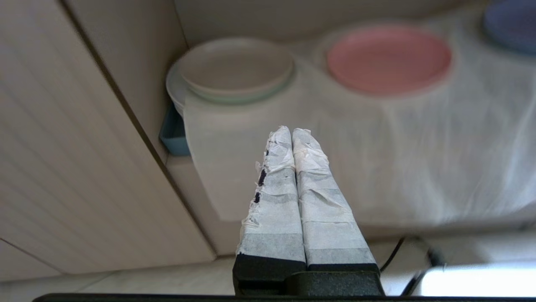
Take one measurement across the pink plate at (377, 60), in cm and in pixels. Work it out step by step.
Physical span ≈ 20.1 cm
Endpoints: (328, 64), (451, 55)
Span in pixels = sqrt((451 - 328)^2 + (64 - 55)^2) = 123 px
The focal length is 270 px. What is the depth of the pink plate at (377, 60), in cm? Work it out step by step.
Depth = focal length * physical span / span in pixels = 270 * 20.1 / 123 = 44.1 cm
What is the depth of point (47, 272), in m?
0.725
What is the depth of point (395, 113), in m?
0.422
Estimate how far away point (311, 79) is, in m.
0.470
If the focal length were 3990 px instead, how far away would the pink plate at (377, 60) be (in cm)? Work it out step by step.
Depth = focal length * physical span / span in pixels = 3990 * 20.1 / 123 = 652.0 cm
